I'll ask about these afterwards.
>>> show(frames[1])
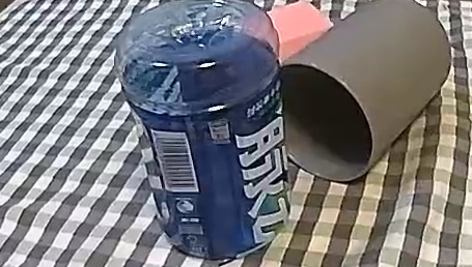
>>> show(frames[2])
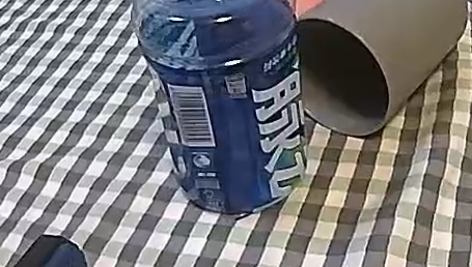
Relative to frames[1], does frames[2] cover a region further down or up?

down

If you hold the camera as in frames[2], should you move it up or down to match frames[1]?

up

